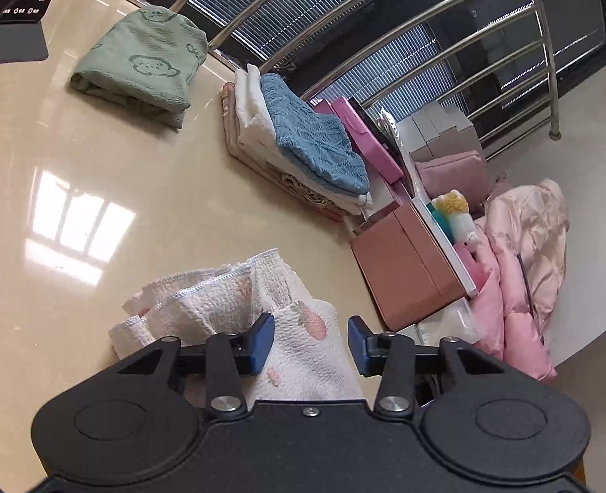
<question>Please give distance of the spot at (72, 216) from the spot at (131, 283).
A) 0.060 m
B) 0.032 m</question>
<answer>A</answer>
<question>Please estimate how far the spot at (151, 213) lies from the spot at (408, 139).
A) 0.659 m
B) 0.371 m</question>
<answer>A</answer>
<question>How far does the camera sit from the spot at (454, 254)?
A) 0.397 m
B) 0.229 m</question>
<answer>A</answer>
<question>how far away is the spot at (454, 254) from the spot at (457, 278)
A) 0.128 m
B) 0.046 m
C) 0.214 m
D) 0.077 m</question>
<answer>B</answer>
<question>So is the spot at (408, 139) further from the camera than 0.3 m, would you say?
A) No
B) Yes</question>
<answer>B</answer>
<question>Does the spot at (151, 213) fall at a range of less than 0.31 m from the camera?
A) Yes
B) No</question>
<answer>A</answer>
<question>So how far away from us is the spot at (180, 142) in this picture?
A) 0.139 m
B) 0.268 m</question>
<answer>B</answer>
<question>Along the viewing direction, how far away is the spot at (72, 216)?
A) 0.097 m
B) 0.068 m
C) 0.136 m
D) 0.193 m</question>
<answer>C</answer>
